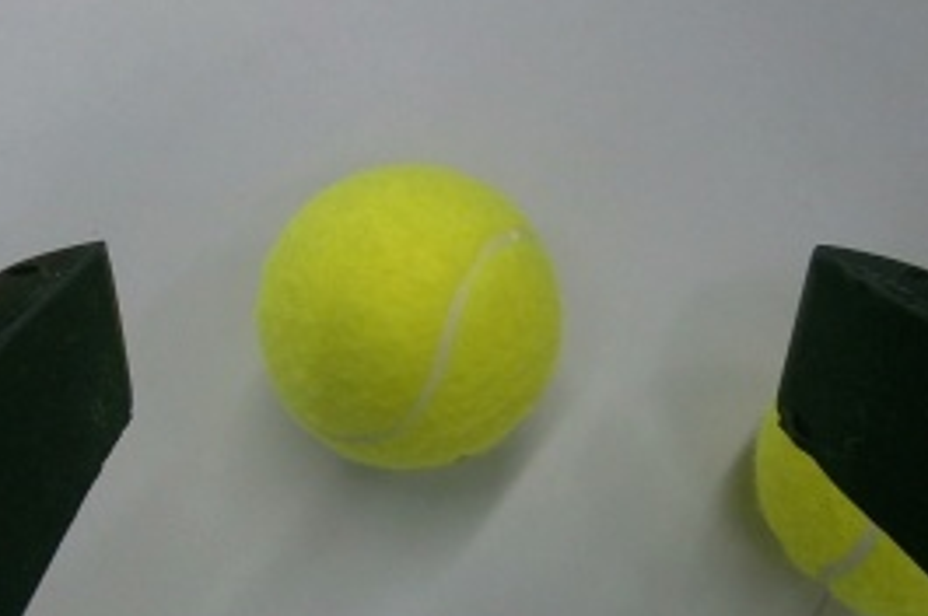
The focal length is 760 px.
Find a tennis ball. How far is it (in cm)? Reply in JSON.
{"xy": [407, 302], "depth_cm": 13.8}
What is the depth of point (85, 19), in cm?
23.8
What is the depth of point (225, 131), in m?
0.224
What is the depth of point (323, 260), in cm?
14.2
